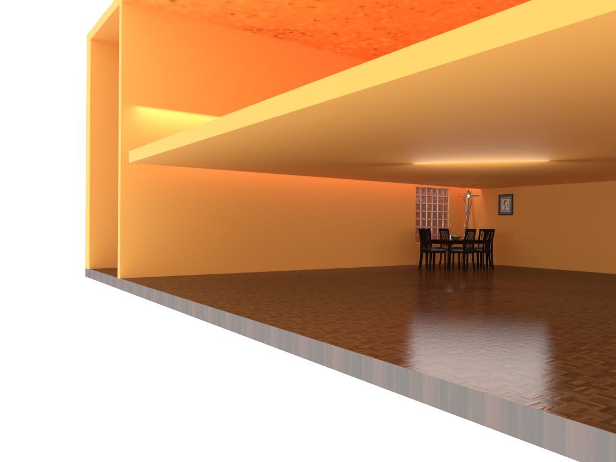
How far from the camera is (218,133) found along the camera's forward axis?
5.24 m

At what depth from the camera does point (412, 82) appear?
328cm

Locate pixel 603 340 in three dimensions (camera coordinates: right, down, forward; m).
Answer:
(2.18, 0.81, 3.95)

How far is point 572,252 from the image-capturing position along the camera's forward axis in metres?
10.5

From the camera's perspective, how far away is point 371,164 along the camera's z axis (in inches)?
300

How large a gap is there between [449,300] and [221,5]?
18.3 ft

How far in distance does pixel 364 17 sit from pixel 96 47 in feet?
16.2

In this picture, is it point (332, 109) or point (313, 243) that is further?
point (313, 243)

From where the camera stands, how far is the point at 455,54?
283cm

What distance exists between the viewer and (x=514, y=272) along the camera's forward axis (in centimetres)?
998

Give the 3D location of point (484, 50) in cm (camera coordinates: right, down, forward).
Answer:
(89, -91, 268)

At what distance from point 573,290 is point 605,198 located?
3.73m

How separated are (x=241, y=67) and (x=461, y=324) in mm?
6403

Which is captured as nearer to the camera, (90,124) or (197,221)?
(197,221)

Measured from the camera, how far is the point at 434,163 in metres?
7.48

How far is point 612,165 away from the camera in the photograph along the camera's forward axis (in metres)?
7.48

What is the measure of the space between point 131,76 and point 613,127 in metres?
6.57

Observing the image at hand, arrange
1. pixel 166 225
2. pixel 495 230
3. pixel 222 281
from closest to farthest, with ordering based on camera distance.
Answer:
pixel 222 281 < pixel 166 225 < pixel 495 230

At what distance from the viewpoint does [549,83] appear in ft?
10.7

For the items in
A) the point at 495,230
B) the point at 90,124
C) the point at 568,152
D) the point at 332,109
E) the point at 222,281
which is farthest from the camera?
the point at 495,230

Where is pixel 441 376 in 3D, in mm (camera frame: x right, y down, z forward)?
(740, 807, 2949)

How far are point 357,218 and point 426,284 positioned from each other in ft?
11.0
